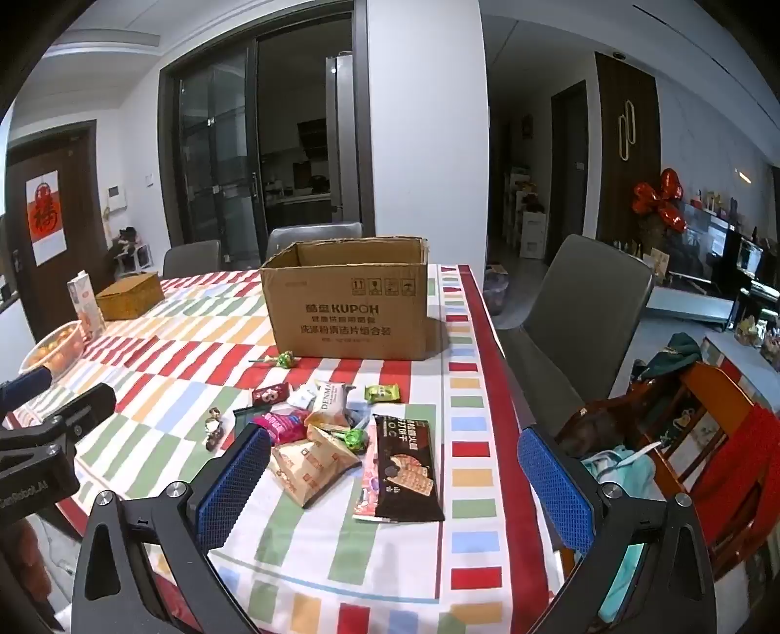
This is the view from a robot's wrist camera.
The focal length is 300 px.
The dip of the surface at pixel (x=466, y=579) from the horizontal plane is 0°.
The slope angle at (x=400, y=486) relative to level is 17°.
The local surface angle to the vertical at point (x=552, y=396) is 89°.
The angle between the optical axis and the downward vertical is 63°.
